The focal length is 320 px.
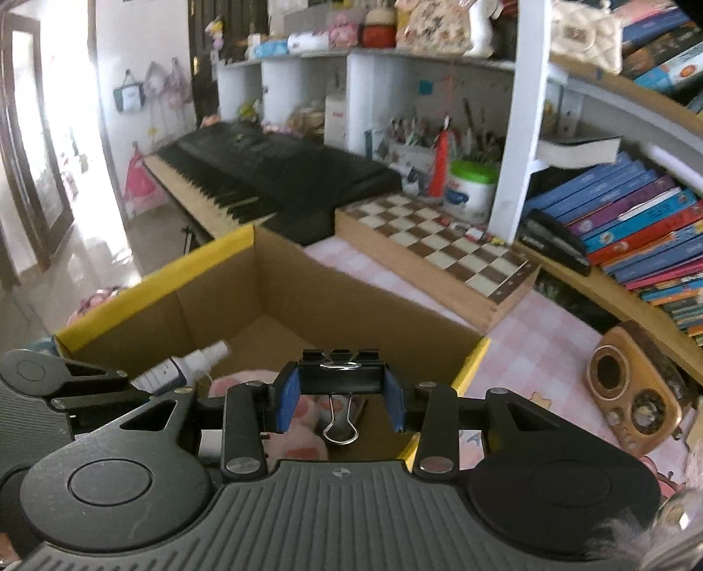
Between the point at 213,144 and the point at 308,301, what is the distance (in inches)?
32.22

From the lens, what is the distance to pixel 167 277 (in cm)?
24.9

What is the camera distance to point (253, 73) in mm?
1093

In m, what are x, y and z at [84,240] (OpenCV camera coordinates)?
(-2.087, -0.423, 2.076)

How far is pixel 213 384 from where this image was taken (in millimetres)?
203

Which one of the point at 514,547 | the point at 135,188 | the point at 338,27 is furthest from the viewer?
the point at 135,188

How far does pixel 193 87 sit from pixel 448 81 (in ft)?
6.55

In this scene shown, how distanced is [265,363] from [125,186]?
236.2 centimetres

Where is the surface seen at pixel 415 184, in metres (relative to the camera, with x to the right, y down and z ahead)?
(0.156, -0.219, 0.635)

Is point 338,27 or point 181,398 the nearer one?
point 181,398

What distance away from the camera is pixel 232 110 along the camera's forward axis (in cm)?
114.6

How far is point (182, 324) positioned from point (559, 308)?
1.531ft

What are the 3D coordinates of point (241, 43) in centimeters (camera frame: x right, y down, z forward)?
(-36.4, -93.0, 93.0)

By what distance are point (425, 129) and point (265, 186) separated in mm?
378

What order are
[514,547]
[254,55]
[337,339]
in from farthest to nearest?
[254,55]
[337,339]
[514,547]

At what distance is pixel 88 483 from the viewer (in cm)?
4.0

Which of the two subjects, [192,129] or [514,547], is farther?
[192,129]

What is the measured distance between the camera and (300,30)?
83.8 cm

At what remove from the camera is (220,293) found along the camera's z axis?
307 mm

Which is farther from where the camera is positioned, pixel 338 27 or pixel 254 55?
pixel 254 55

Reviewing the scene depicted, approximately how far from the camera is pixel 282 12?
0.93m

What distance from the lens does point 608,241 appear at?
1.189ft

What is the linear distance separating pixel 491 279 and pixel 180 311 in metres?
0.34
